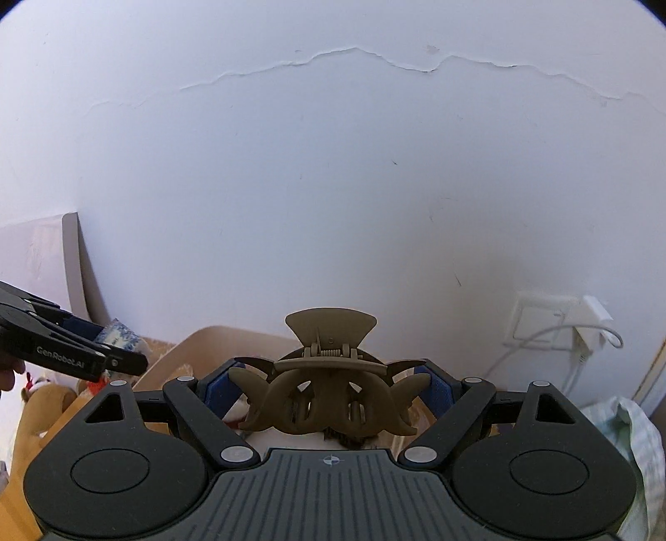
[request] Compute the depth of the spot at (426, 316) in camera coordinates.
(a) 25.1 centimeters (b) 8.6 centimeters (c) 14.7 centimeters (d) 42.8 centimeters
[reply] (d) 42.8 centimeters
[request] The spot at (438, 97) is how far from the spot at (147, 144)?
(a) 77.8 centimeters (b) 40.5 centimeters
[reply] (b) 40.5 centimeters
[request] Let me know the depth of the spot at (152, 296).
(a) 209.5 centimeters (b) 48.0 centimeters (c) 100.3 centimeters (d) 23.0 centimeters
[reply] (b) 48.0 centimeters
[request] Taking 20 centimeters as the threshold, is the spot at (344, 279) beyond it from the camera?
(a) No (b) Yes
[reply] (b) Yes
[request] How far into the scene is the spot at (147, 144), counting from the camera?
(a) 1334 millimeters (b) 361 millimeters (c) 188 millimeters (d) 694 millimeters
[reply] (b) 361 millimeters
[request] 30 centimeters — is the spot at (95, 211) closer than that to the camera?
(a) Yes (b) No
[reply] (b) No
